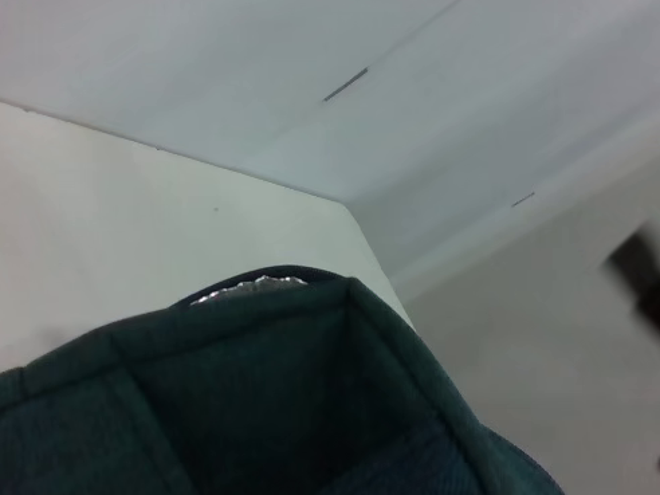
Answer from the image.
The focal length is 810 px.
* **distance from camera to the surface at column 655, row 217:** 136 centimetres
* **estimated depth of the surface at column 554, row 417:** 139 centimetres
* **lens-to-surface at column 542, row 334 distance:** 139 centimetres
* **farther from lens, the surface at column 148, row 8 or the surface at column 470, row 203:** the surface at column 470, row 203
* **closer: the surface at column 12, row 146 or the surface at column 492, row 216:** the surface at column 12, row 146
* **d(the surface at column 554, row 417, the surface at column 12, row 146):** 115 centimetres
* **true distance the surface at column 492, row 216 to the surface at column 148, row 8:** 85 centimetres
